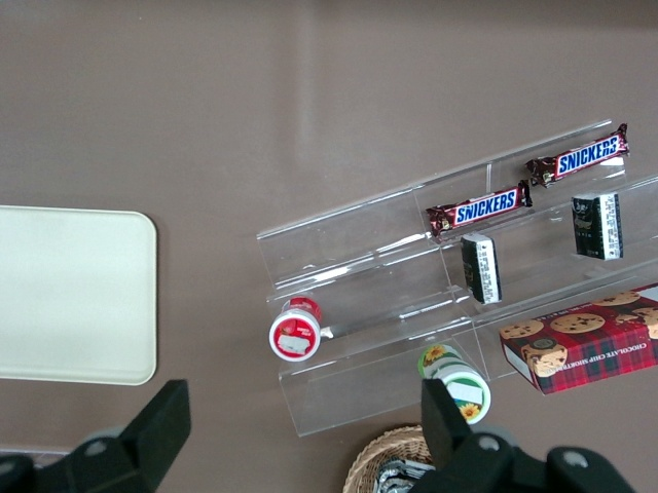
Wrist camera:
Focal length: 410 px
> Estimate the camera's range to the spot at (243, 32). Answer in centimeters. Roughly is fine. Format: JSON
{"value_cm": 56}
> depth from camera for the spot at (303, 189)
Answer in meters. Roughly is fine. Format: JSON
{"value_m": 0.58}
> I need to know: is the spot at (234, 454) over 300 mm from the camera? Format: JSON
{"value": true}
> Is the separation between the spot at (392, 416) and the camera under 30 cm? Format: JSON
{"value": false}
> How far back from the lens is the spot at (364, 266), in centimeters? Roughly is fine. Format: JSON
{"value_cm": 58}
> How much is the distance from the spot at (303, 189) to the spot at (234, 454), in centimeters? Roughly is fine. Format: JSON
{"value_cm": 42}
